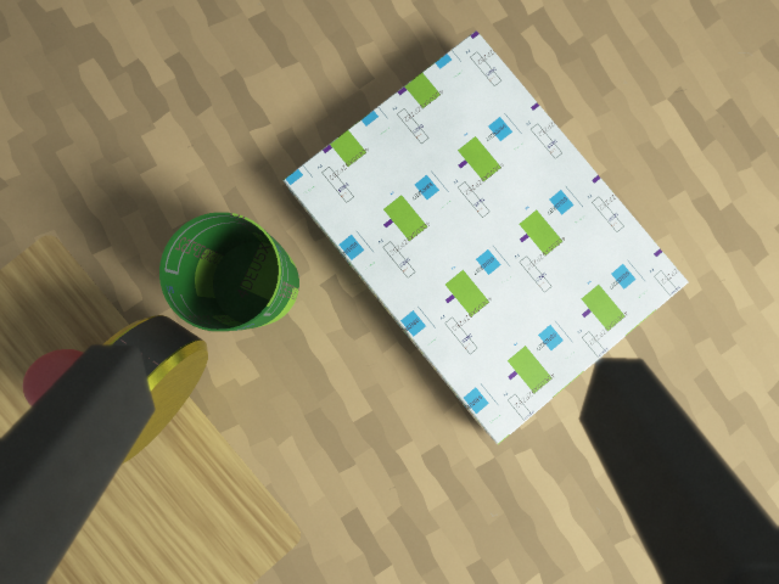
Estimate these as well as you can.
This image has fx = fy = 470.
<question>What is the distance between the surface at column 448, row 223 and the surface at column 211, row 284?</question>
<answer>~0.161 metres</answer>
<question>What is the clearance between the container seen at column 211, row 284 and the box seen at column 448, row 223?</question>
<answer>~0.027 metres</answer>
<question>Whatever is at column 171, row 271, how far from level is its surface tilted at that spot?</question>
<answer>~90°</answer>
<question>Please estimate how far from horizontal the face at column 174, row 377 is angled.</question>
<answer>~90°</answer>
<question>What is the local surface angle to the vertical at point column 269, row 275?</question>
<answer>~90°</answer>
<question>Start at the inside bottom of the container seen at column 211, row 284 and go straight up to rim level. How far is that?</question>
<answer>~0.071 metres</answer>
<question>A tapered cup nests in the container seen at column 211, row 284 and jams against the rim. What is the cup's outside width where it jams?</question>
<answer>~0.061 metres</answer>
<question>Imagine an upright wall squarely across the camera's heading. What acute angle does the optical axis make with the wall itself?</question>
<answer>~4°</answer>
